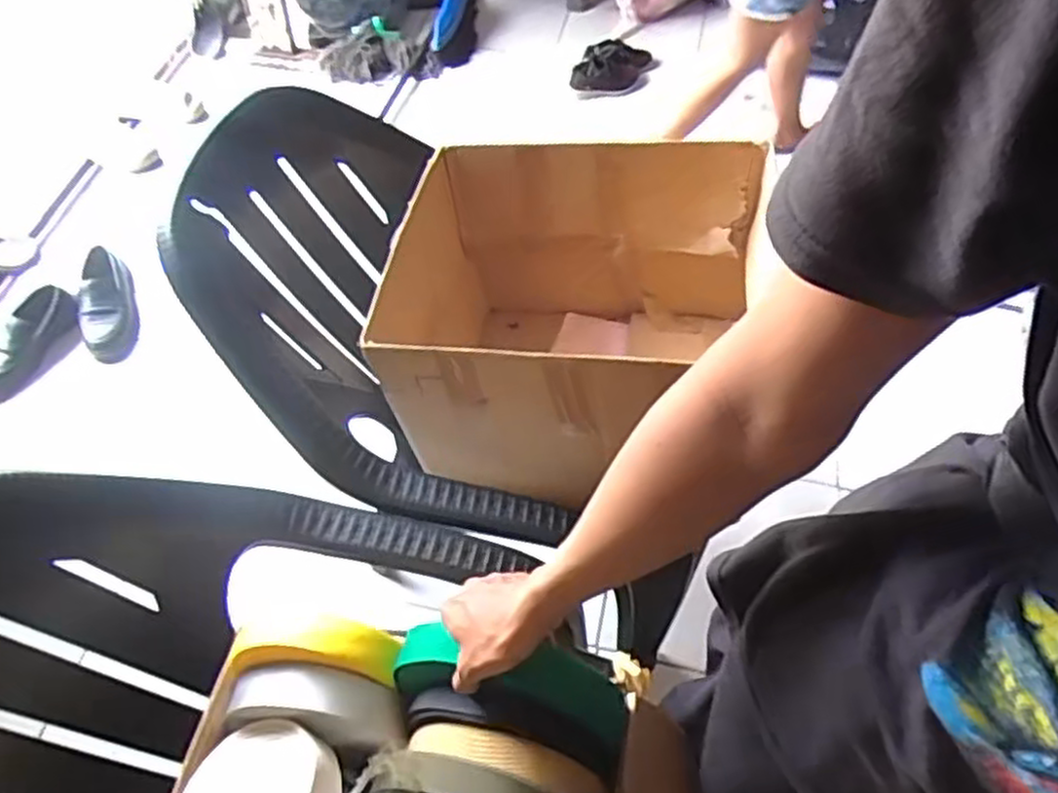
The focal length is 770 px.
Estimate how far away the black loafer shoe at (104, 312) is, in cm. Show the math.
Edges: (96, 245), (113, 364)
Physical size across the line of sight ≈ 22.6 cm
Size in the image = √((113 − 96)² + (364 − 245)²) = 120 px
Distance from the camera = focal length × physical size ÷ size in the image = 770 × 22.6 ÷ 120 = 145.0 cm
